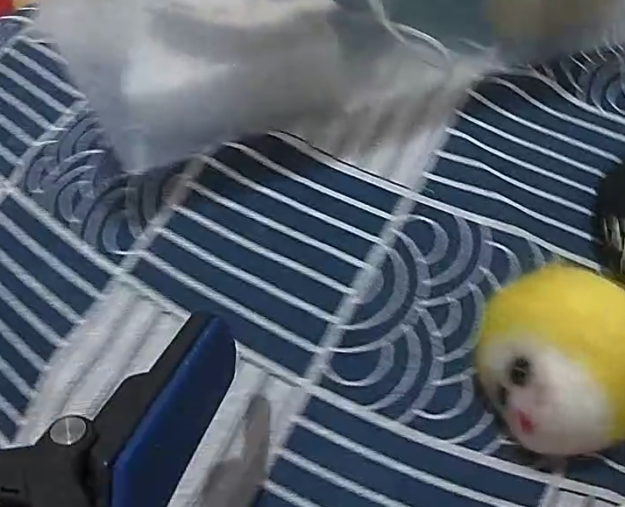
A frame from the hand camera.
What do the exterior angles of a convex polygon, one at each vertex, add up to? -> They add up to 360 degrees.
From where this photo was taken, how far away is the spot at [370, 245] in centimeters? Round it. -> The camera sees the spot at [370, 245] at a depth of 17cm.
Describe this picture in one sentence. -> A gripper finger reaches in over a blue and white patterned cloth, with a fuzzy yellow and white ball with a face on the right and a translucent plastic sheet or bag at the top.
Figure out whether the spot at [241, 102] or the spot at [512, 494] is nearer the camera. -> In the comparison between the spot at [512, 494] and the spot at [241, 102], the closer to the camera is the spot at [512, 494].
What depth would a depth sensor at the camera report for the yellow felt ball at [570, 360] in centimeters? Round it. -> The depth of the yellow felt ball at [570, 360] is 10cm.
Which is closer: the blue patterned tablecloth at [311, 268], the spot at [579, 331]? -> Of the blue patterned tablecloth at [311, 268] and the spot at [579, 331], the one in front from the camera's view is the spot at [579, 331].
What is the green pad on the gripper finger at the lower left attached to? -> The pad is blue, not green, and it is attached to a black gripper finger.
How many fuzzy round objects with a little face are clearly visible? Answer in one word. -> One
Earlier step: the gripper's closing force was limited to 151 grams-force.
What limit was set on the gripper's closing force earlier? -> The closing force was limited to 151 grams-force.
